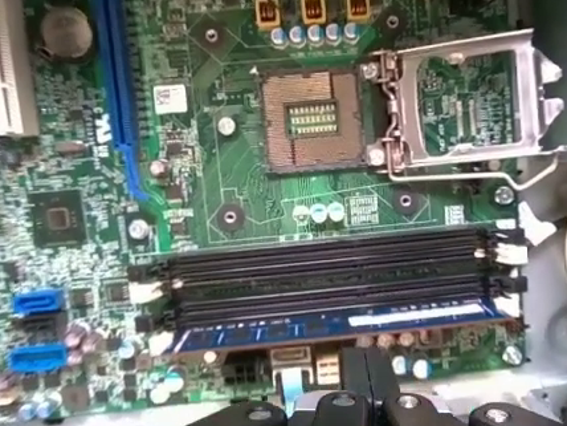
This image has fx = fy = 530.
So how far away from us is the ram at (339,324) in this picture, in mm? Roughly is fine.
~207mm.

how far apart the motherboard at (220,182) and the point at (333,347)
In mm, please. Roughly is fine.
~83mm.

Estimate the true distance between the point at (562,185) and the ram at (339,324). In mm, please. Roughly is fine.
~120mm.

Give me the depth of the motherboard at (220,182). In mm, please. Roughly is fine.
~223mm.

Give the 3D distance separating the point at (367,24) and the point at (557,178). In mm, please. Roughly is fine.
~109mm.

